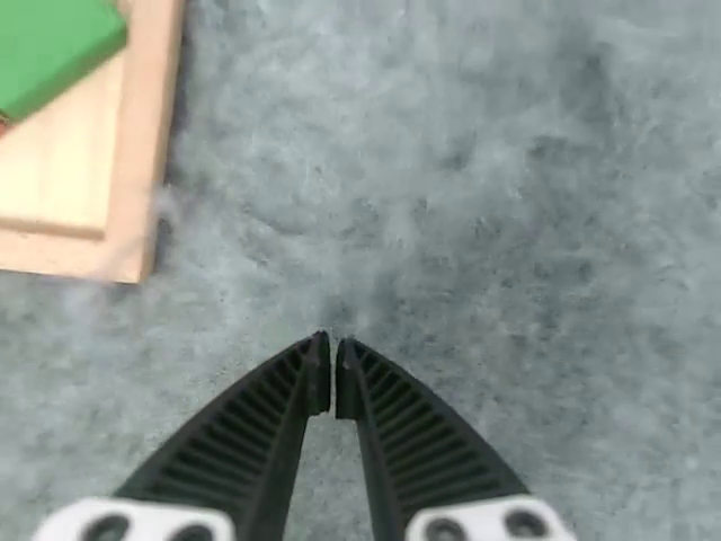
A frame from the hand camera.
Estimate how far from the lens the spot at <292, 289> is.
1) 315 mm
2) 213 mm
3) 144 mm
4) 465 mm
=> 3) 144 mm
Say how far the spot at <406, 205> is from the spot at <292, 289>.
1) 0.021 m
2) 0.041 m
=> 2) 0.041 m
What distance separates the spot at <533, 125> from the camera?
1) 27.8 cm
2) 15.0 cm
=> 2) 15.0 cm
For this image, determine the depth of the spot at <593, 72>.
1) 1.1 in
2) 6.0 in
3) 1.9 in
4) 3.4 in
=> 2) 6.0 in
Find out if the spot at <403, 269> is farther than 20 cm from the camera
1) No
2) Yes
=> 1) No
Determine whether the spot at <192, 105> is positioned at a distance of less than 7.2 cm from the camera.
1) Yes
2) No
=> 2) No
